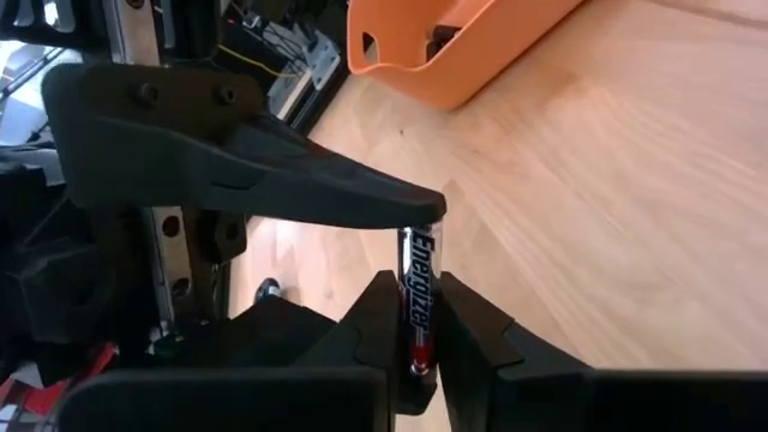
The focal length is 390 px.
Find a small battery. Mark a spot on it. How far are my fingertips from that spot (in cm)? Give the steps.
Where the fingertips would meet: at (423, 288), depth ≈ 11.0 cm
Small battery: at (420, 239), depth ≈ 8.4 cm
Forward = object depth - fingertip depth = 8.4 - 11.0 = -2.6 cm
Right of the fingertips ≈ -0.3 cm
Down from the fingertips ≈ -1.5 cm
Total distance = sqrt(forward^2 + right^2 + down^2) = sqrt((-2.6)^2 + (-0.3)^2 + (-1.5)^2) = 3.0 cm
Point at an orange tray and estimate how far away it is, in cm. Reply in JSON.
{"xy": [502, 24], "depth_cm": 22.7}
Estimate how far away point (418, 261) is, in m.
0.085
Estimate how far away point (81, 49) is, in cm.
10.1
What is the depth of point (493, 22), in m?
0.226
